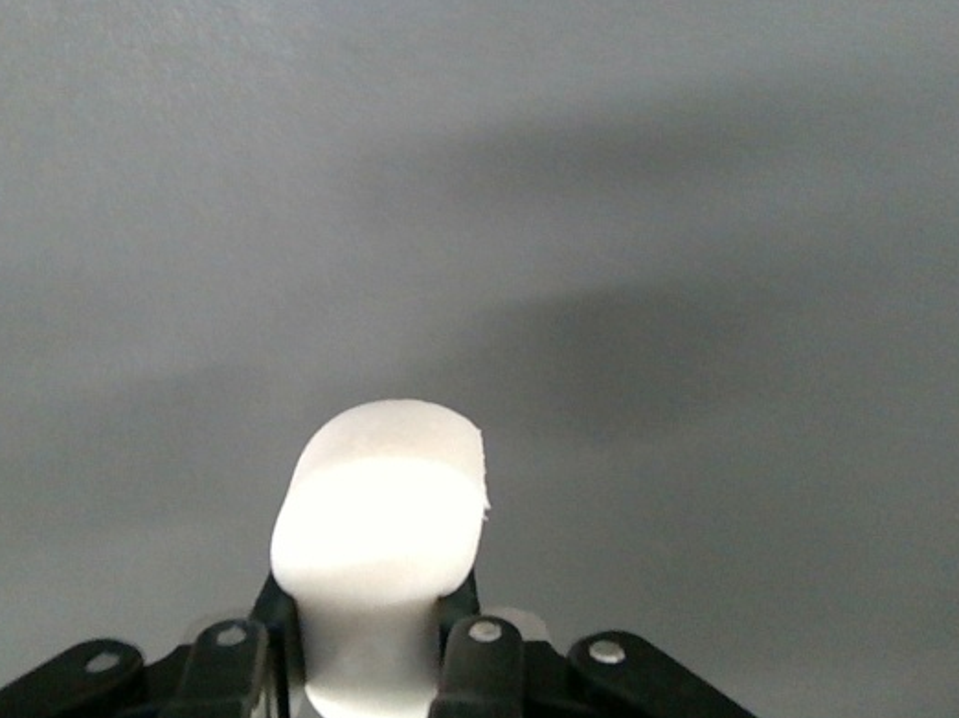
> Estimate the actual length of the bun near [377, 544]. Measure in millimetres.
67 mm
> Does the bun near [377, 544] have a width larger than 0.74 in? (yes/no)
Yes
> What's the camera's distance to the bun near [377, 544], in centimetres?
13.1 cm
